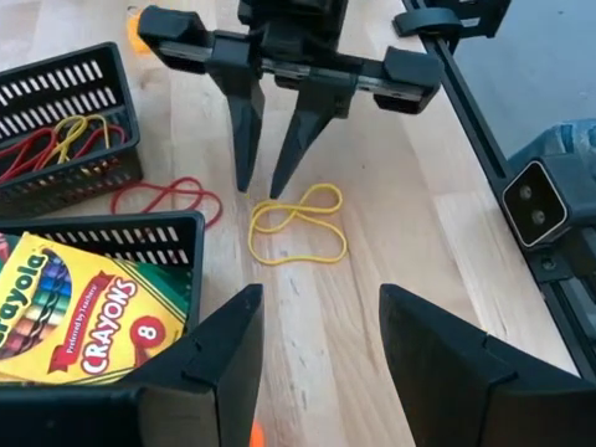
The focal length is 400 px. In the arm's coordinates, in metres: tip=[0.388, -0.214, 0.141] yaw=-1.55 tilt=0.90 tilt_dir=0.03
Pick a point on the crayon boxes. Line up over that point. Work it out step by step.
Crayon boxes: pixel (44, 316)
Going straight down, the gripper lands at: (304, 388)
Gap right in the image ≈ -0.129 m
Gap up in the image ≈ 0.025 m
Image right, in the arm's axes = (cos(yaw), sin(yaw)) = (cos(-1.55), sin(-1.55)) = (0.021, -1.000)
Image up, in the arm's axes = (-sin(yaw), cos(yaw)) = (1.000, 0.021)
Move = gap right * image right + gap up * image up = -0.129 * (0.021, -1.000) + 0.025 * (1.000, 0.021) = (0.022, 0.130) m
Target = tip + move = (0.388, -0.214) + (0.022, 0.130) = (0.410, -0.084) m
Distance to move = sqrt(0.022^2 + 0.130^2) = 0.132 m
Lined up before moving (within 0.02 m)? 0.132 >= 0.02, so no
